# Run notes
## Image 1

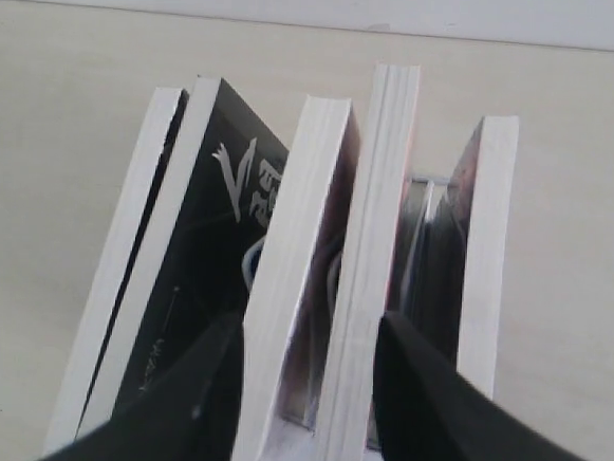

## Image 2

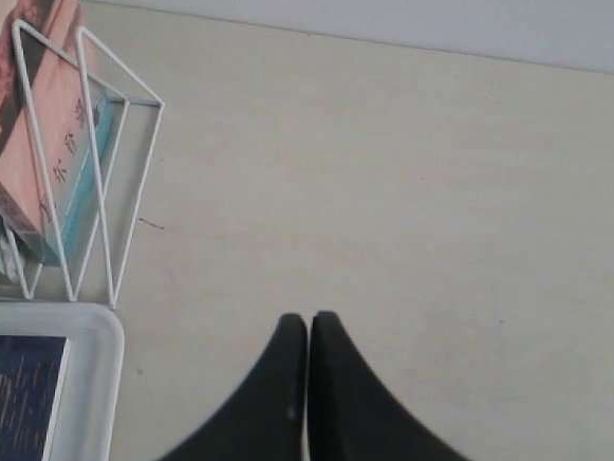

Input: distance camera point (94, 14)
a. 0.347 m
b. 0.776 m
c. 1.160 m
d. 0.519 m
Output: d. 0.519 m
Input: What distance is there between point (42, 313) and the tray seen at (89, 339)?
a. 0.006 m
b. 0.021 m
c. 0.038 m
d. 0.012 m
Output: c. 0.038 m
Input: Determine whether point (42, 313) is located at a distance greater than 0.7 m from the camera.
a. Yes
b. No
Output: b. No
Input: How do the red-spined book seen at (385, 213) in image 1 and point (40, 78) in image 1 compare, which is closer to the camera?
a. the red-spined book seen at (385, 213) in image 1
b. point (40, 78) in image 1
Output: a. the red-spined book seen at (385, 213) in image 1
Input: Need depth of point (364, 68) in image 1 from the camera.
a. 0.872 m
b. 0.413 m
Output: b. 0.413 m
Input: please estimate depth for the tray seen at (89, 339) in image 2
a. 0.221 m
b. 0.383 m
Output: b. 0.383 m
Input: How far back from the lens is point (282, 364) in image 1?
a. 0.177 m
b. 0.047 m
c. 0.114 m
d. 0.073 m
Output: a. 0.177 m
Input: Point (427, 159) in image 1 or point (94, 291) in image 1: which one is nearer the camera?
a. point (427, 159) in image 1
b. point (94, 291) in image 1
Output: b. point (94, 291) in image 1
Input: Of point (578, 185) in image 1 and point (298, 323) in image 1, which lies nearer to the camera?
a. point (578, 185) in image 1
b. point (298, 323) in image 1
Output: b. point (298, 323) in image 1
